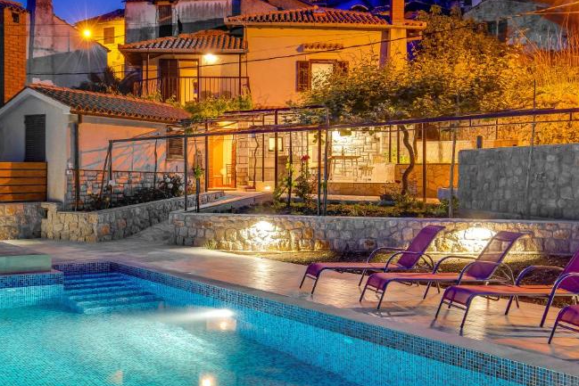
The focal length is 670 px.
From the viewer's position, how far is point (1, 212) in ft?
52.1

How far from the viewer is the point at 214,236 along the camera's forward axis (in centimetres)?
1379

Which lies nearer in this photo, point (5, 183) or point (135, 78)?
point (5, 183)

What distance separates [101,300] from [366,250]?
5.21m

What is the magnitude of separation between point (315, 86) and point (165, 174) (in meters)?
6.50

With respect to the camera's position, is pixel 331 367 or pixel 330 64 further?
pixel 330 64

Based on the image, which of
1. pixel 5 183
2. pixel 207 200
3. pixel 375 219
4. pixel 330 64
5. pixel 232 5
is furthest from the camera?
pixel 232 5

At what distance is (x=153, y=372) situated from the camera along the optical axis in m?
6.11

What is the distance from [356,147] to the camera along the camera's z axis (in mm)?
23518

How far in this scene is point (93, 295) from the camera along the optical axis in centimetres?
941

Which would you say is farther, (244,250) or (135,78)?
(135,78)

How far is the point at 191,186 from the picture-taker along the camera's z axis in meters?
21.0

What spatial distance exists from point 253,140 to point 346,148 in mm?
3494

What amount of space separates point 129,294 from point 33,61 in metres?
23.1

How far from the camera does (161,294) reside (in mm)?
9530

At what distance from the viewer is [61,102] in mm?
16282

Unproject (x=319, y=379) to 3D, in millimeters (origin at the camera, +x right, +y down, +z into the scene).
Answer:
(266, 1647, 5937)

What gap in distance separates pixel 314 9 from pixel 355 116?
13750mm

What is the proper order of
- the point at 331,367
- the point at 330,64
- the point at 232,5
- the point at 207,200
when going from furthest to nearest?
1. the point at 232,5
2. the point at 330,64
3. the point at 207,200
4. the point at 331,367

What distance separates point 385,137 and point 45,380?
18484 mm

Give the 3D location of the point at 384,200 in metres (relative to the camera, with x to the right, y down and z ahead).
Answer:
(2.31, 0.17, 16.58)

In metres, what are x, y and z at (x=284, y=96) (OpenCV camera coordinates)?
(-0.24, -4.12, 28.78)

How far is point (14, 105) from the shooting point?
17.8 meters
